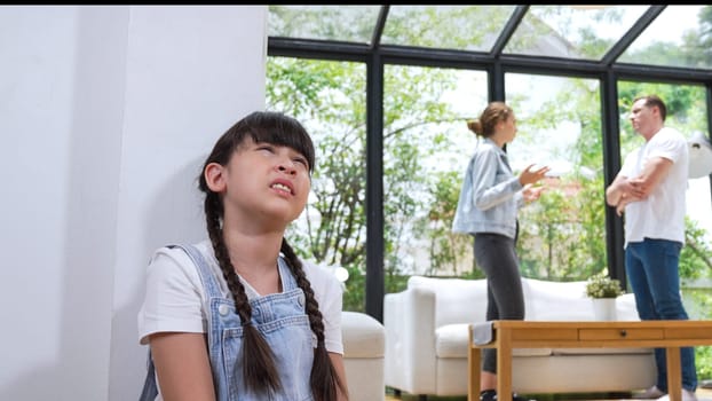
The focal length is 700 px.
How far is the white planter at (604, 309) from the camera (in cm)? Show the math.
Edge pixels: (592, 309), (616, 309)
Physical size ≈ 13.0 cm
Apparent size = 616 − 592 = 24 px
Depth = focal length × physical size / apparent size = 700 × 13.0 / 24 = 379.2 cm
